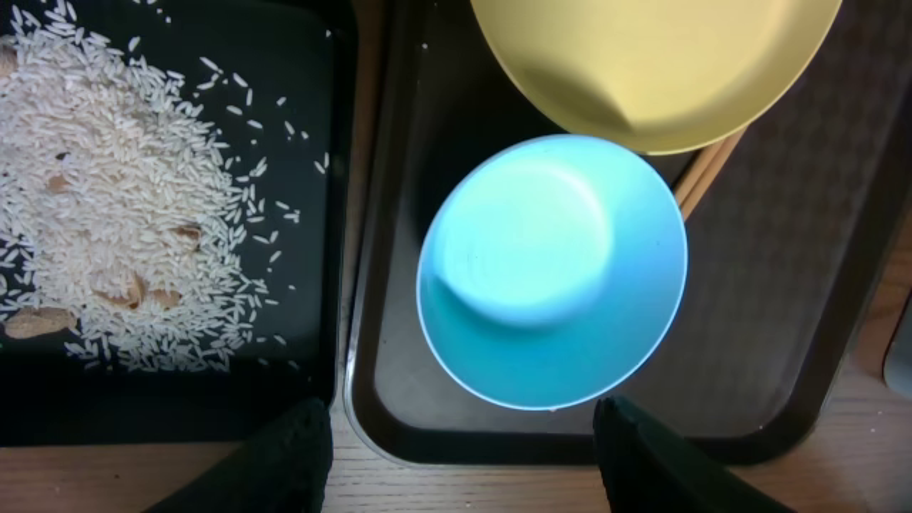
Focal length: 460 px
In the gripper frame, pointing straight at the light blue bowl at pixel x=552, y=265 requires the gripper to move down.
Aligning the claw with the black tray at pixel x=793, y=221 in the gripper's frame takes 7.7in to the right and 1.1in down.
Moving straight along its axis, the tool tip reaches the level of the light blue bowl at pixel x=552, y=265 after 5.6in.
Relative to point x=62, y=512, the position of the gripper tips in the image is higher.
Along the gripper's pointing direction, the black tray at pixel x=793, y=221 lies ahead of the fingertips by 7.1in.
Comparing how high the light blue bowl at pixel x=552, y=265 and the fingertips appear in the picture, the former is higher.
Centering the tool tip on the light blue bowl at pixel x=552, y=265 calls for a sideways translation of 1.9in to the right.
